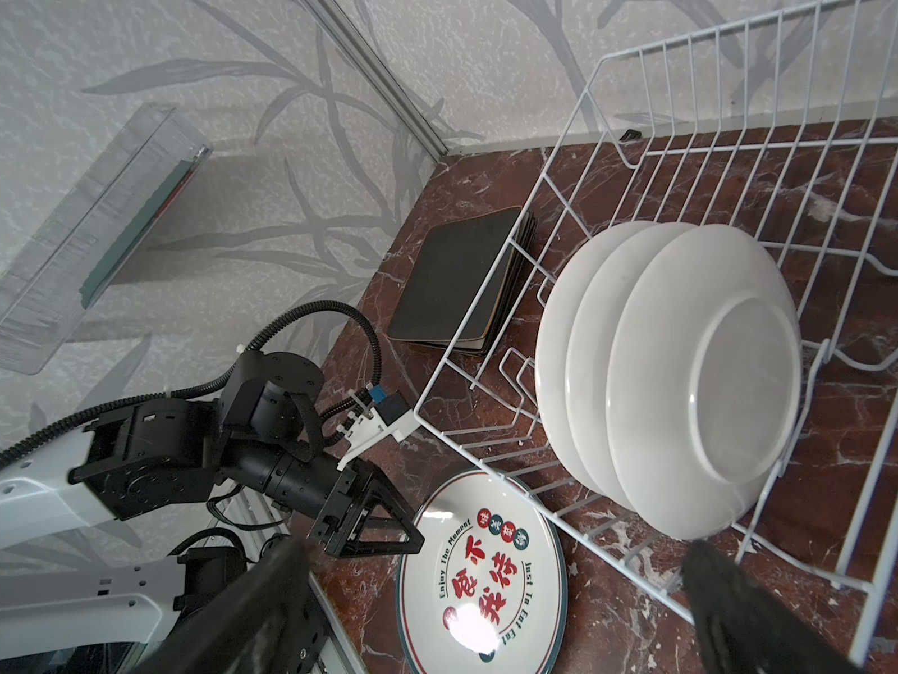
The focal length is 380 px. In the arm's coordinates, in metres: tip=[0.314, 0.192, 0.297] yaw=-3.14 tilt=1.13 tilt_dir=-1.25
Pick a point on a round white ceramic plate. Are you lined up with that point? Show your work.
Round white ceramic plate: pixel (482, 586)
Spot straight below the gripper: (687, 582)
Error right in the image ≈ -0.190 m
Error up in the image ≈ 0.001 m
Image right, in the arm's axes = (cos(yaw), sin(yaw)) = (cos(-3.14), sin(-3.14)) = (-1.000, -0.002)
Image up, in the arm's axes = (-sin(yaw), cos(yaw)) = (0.002, -1.000)
Move = error right × image right + error up × image up = -0.190 × (-1.000, -0.002) + 0.001 × (0.002, -1.000) = (0.190, -0.001) m
Target = tip + move = (0.314, 0.192) + (0.190, -0.001) = (0.504, 0.191) m
Distance to move = √(0.190² + (-0.001)²) = 0.190 m
Lined up (within 0.02 m)? 0.190 ≥ 0.02, so no
